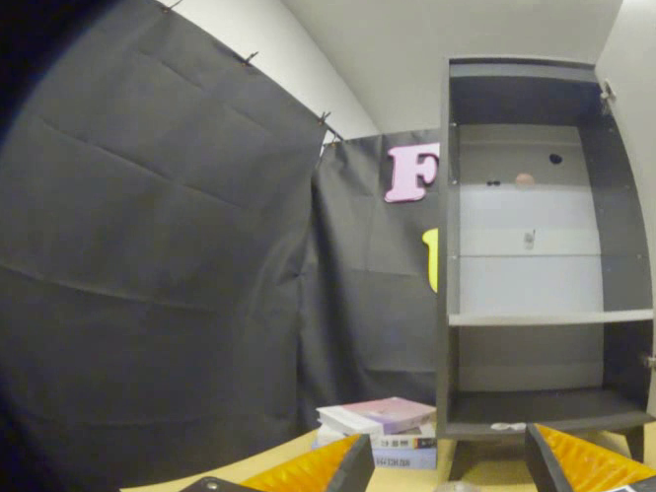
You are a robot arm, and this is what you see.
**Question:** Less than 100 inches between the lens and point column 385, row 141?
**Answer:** Yes.

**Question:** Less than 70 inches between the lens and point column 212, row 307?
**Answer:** Yes.

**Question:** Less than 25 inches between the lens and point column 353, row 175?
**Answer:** No.

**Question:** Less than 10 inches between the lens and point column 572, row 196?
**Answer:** No.

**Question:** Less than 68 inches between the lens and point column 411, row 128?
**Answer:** No.

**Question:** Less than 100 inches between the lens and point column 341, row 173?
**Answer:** Yes.

